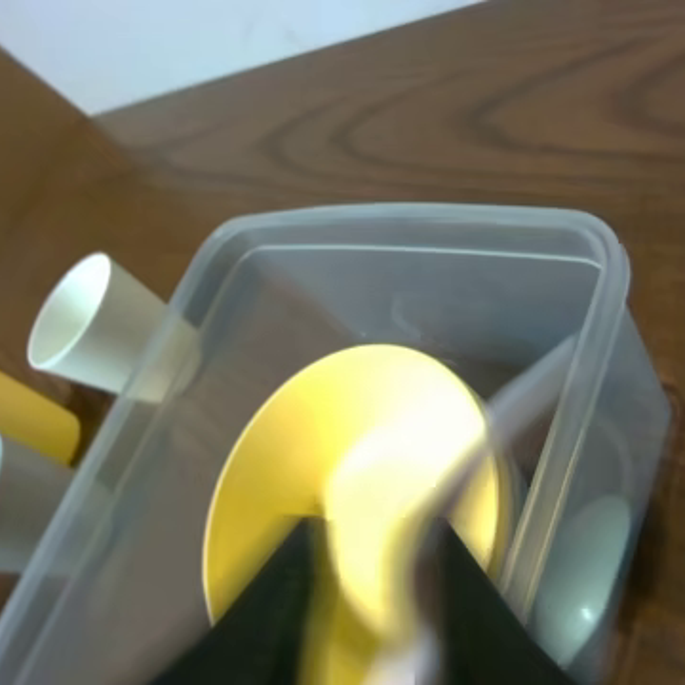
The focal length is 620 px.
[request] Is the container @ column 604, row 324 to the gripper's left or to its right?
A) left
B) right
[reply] B
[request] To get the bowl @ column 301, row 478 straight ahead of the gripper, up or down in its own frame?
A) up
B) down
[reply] B
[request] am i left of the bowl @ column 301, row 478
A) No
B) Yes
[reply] A
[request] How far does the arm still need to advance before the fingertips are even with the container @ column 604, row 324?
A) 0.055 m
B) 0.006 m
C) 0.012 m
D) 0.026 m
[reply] A
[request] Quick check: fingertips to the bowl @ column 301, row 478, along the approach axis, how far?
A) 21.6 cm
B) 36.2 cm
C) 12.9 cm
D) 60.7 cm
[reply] C
